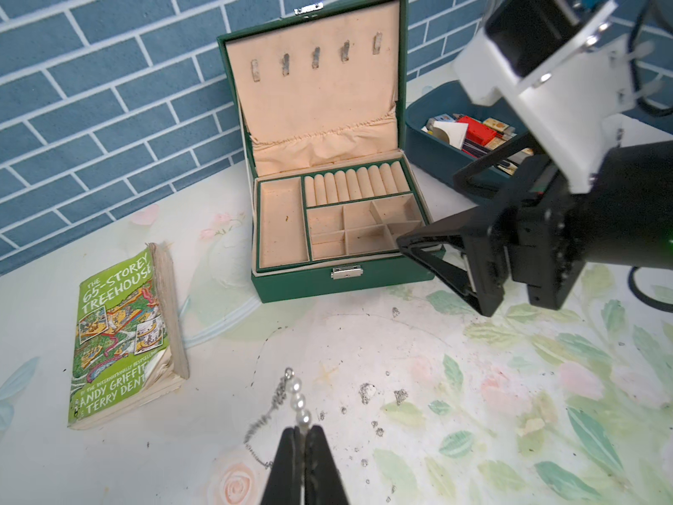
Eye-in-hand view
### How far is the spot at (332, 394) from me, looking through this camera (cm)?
roughly 31.0 cm

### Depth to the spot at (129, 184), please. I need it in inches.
roughly 18.6 in

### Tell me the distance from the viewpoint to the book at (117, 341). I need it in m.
roughly 0.313 m

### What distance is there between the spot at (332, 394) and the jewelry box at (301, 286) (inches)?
roughly 4.9 in

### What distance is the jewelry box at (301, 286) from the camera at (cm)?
roughly 35.7 cm

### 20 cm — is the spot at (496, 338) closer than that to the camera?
no

